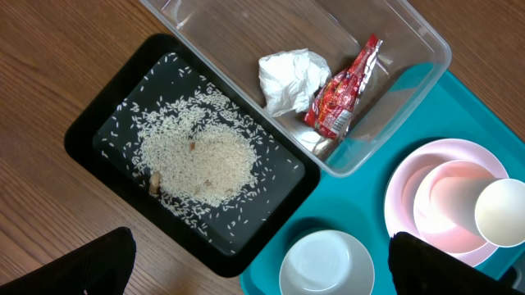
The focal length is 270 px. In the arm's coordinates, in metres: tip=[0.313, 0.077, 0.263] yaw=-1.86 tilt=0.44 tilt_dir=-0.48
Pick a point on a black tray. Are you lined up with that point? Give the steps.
Black tray: pixel (271, 208)
Spot straight below the gripper: (245, 168)
Error right in the image ≈ 0.035 m
Error up in the image ≈ -0.055 m
Image right, in the arm's axes = (cos(yaw), sin(yaw)) = (cos(-1.86), sin(-1.86)) = (-0.285, -0.958)
Image up, in the arm's axes = (-sin(yaw), cos(yaw)) = (0.958, -0.285)
Move = error right × image right + error up × image up = 0.035 × (-0.285, -0.958) + (-0.055) × (0.958, -0.285) = (-0.063, -0.018) m
New position = tip + move = (0.313, 0.077) + (-0.063, -0.018) = (0.250, 0.059) m
Length of the move = √((-0.063)² + (-0.018)²) = 0.066 m
Lined up (within 0.02 m)? 0.066 ≥ 0.02, so no
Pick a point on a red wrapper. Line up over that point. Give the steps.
Red wrapper: pixel (329, 115)
Spot straight below the gripper: (245, 168)
Error right in the image ≈ 0.101 m
Error up in the image ≈ 0.070 m
Image right, in the arm's axes = (cos(yaw), sin(yaw)) = (cos(-1.86), sin(-1.86)) = (-0.285, -0.958)
Image up, in the arm's axes = (-sin(yaw), cos(yaw)) = (0.958, -0.285)
Move = error right × image right + error up × image up = 0.101 × (-0.285, -0.958) + 0.070 × (0.958, -0.285) = (0.038, -0.117) m
New position = tip + move = (0.313, 0.077) + (0.038, -0.117) = (0.351, -0.040) m
Length of the move = √(0.038² + (-0.117)²) = 0.123 m
Already lined up (within 0.02 m)? 0.123 ≥ 0.02, so no
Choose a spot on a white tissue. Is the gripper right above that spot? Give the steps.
White tissue: pixel (294, 70)
Spot straight below the gripper: (245, 168)
Error right in the image ≈ 0.054 m
Error up in the image ≈ 0.119 m
Image right, in the arm's axes = (cos(yaw), sin(yaw)) = (cos(-1.86), sin(-1.86)) = (-0.285, -0.958)
Image up, in the arm's axes = (-sin(yaw), cos(yaw)) = (0.958, -0.285)
Move = error right × image right + error up × image up = 0.054 × (-0.285, -0.958) + 0.119 × (0.958, -0.285) = (0.099, -0.086) m
New position = tip + move = (0.313, 0.077) + (0.099, -0.086) = (0.412, -0.009) m
Length of the move = √(0.099² + (-0.086)²) = 0.131 m
Lined up (within 0.02 m)? 0.131 ≥ 0.02, so no
